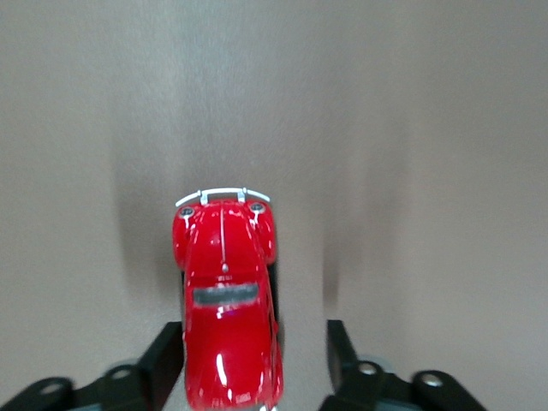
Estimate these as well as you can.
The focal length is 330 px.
Tell me how far the end effector's fingertips are from the toy near (x=224, y=292). In inches, please. No need to be exact. Format: JSON
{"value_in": 2}

